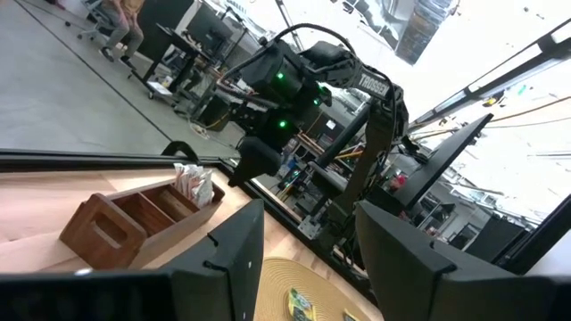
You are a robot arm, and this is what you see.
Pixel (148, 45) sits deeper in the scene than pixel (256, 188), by 307 centimeters.
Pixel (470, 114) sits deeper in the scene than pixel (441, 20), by 90 centimeters.
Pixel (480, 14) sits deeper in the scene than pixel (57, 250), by 246 centimeters.
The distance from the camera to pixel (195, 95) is 427 centimeters.
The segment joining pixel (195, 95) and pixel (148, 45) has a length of 90 centimeters.
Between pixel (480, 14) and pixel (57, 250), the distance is 362 centimeters.
